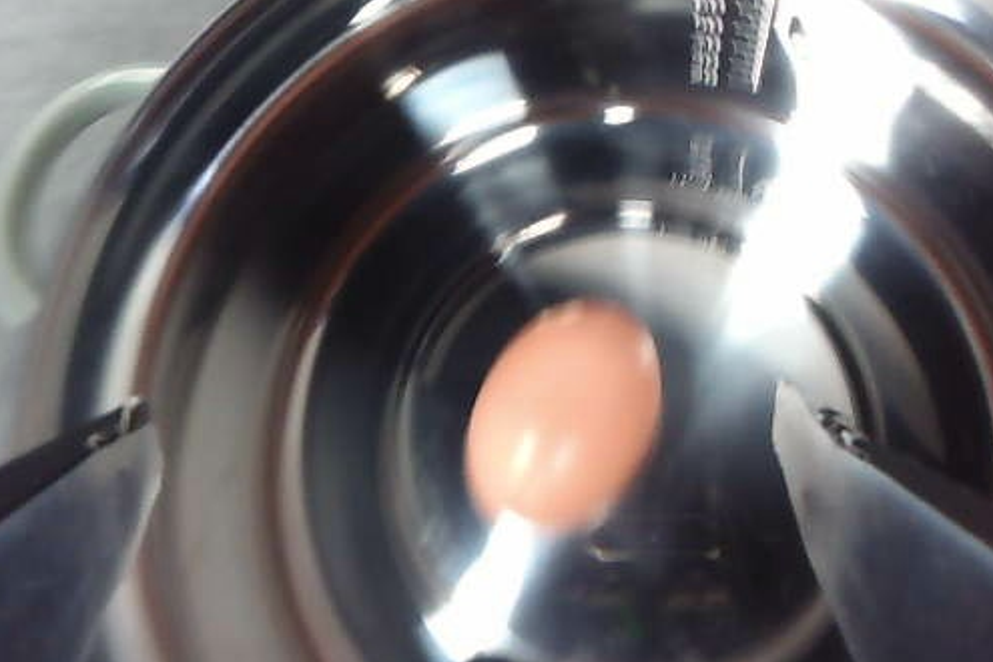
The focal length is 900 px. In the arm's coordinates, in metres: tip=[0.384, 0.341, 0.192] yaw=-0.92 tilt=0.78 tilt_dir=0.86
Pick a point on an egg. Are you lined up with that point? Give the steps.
Egg: at (564, 410)
Spot straight below the gripper: (542, 497)
Gap right in the image: about 0.007 m
Gap up in the image: about 0.019 m
Image right, in the arm's axes = (cos(yaw), sin(yaw)) = (cos(-0.92), sin(-0.92)) = (0.606, -0.796)
Image up, in the arm's axes = (-sin(yaw), cos(yaw)) = (0.796, 0.606)
Move = gap right * image right + gap up * image up = 0.007 * (0.606, -0.796) + 0.019 * (0.796, 0.606) = (0.019, 0.006) m
Goal = tip + move = (0.384, 0.341) + (0.019, 0.006) = (0.403, 0.347) m
Length of the move = sqrt(0.019^2 + 0.006^2) = 0.01992 m
Lined up (within 0.02 m)? 0.01992 < 0.02, so yes
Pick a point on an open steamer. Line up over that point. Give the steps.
Open steamer: at (480, 275)
Spot straight below the gripper: (542, 497)
Gap right in the image: about -0.021 m
Gap up in the image: about 0.069 m
Image right, in the arm's axes = (cos(yaw), sin(yaw)) = (cos(-0.92), sin(-0.92)) = (0.606, -0.796)
Image up, in the arm's axes = (-sin(yaw), cos(yaw)) = (0.796, 0.606)
Move = gap right * image right + gap up * image up = -0.021 * (0.606, -0.796) + 0.069 * (0.796, 0.606) = (0.042, 0.059) m
Goal = tip + move = (0.384, 0.341) + (0.042, 0.059) = (0.426, 0.400) m
Length of the move = sqrt(0.042^2 + 0.059^2) = 0.072 m
Lined up to begin with (within 0.02 m)? 0.072 >= 0.02, so no
